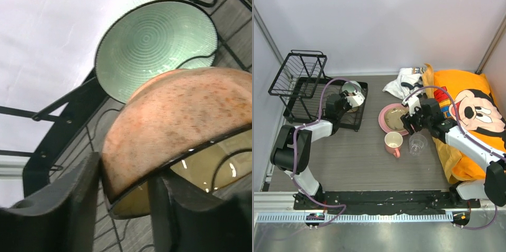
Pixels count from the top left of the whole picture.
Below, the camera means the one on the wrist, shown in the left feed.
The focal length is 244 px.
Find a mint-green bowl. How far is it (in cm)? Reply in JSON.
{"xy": [153, 44], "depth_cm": 22.7}
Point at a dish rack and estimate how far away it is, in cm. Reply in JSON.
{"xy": [62, 103], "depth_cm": 30.7}
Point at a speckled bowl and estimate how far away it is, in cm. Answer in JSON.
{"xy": [196, 116], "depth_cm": 10.5}
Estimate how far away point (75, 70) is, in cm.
44.1
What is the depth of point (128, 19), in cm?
18.8
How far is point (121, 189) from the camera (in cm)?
11.5
